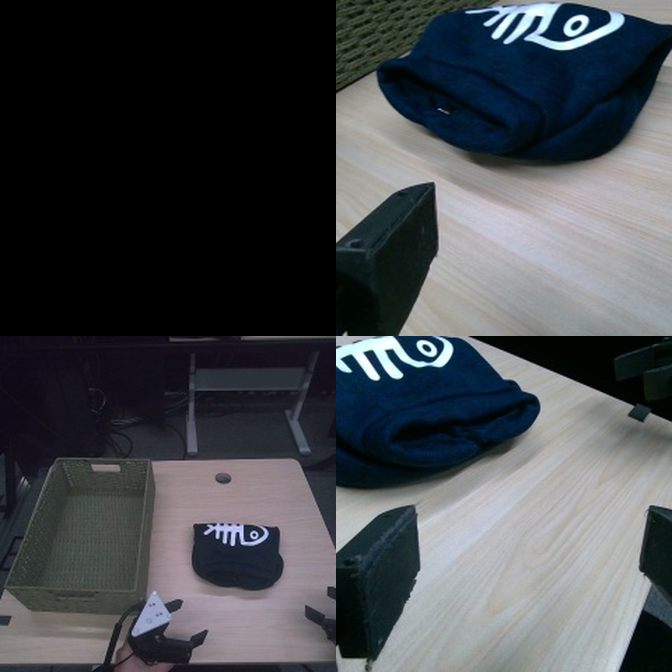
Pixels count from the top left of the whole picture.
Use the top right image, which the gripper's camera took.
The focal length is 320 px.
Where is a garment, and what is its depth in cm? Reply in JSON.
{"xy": [533, 81], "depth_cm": 21.1}
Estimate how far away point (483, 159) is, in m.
0.23
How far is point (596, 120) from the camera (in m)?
0.20
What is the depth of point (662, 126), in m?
0.22
